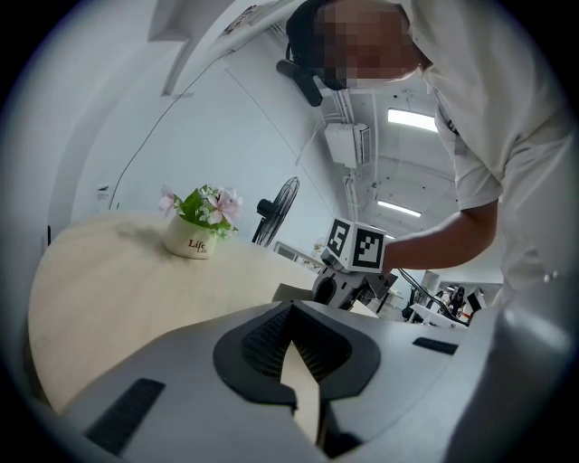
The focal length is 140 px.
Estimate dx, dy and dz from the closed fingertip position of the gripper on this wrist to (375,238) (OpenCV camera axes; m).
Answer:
(0.120, -0.047, 0.061)

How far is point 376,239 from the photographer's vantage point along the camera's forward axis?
0.562ft

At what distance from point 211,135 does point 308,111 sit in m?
1.820

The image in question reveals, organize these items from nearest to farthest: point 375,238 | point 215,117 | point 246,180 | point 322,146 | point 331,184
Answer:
point 375,238
point 215,117
point 246,180
point 322,146
point 331,184

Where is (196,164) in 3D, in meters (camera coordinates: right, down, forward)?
(-0.884, -0.701, 1.148)

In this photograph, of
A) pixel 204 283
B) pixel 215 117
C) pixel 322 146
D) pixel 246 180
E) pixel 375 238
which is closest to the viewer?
pixel 375 238

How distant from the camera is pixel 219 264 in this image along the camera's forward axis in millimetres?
399

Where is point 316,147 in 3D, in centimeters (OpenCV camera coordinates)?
(63.5, -173.3, 244.9)

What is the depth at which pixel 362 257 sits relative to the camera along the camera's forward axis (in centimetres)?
16.5

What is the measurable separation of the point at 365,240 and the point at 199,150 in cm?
157.4

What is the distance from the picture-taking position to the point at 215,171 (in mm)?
1336

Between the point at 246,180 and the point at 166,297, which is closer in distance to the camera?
the point at 166,297

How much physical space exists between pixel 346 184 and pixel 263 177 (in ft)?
11.041

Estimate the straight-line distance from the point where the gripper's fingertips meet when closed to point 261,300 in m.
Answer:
0.254

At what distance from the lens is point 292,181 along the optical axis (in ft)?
4.124

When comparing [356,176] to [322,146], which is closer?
[322,146]

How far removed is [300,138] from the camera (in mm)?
2060

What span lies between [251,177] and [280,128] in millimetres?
857

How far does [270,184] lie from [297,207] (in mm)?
871

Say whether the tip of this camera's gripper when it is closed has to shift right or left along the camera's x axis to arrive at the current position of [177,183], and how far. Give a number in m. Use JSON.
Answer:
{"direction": "left", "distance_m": 1.044}

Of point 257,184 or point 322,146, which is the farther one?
point 322,146

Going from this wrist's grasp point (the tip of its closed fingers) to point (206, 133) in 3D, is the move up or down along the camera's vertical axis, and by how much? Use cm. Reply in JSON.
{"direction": "up", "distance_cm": 105.4}

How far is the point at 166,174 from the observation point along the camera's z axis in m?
0.965

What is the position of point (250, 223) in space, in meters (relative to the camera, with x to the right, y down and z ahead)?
(-0.519, -0.147, 2.011)

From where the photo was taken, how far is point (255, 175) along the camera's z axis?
1758mm

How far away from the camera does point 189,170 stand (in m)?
1.119

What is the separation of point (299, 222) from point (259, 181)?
4.747 feet
